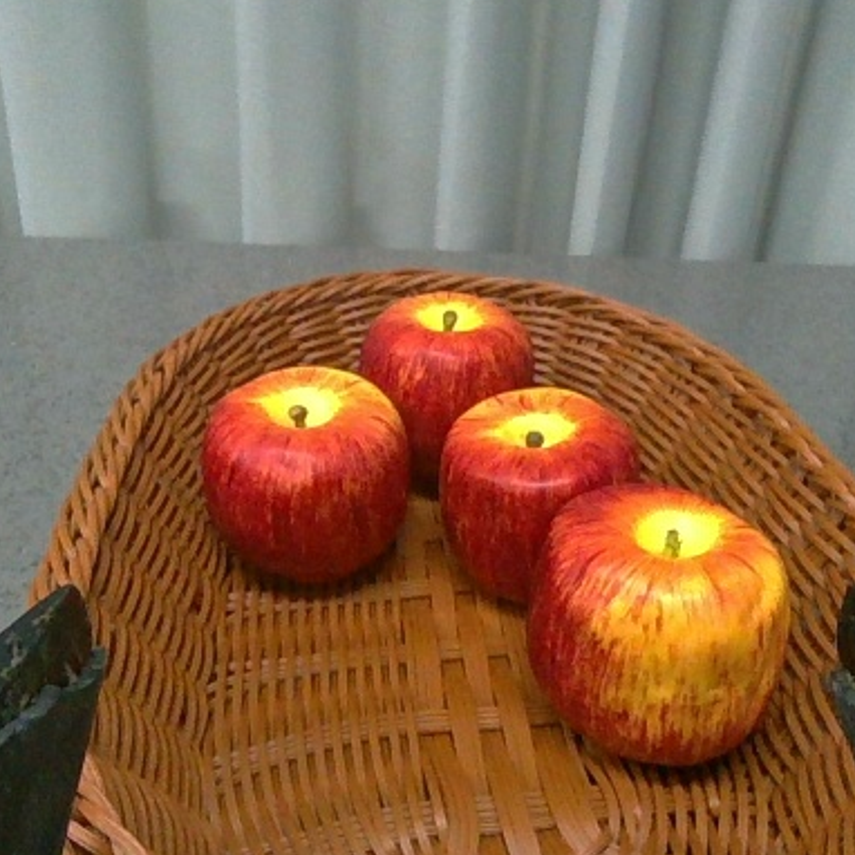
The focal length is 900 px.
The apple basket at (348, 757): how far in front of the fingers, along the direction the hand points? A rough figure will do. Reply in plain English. 0.09 m along the approach axis.
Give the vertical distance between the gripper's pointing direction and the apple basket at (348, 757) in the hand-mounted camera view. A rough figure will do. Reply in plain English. Around 0.14 m down, I think.
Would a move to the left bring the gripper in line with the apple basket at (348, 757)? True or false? True.
